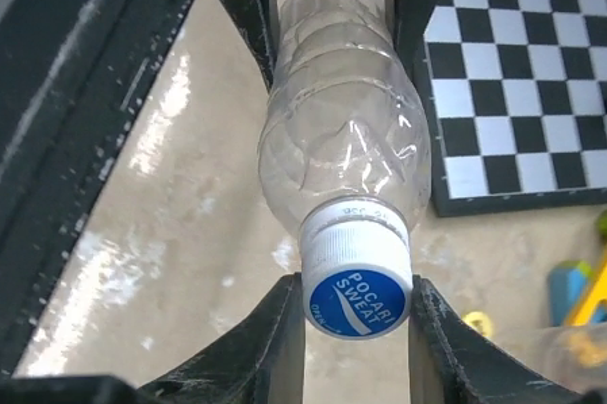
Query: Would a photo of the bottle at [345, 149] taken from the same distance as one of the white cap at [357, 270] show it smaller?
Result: no
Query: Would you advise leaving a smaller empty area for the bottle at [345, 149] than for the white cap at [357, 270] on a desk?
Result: no
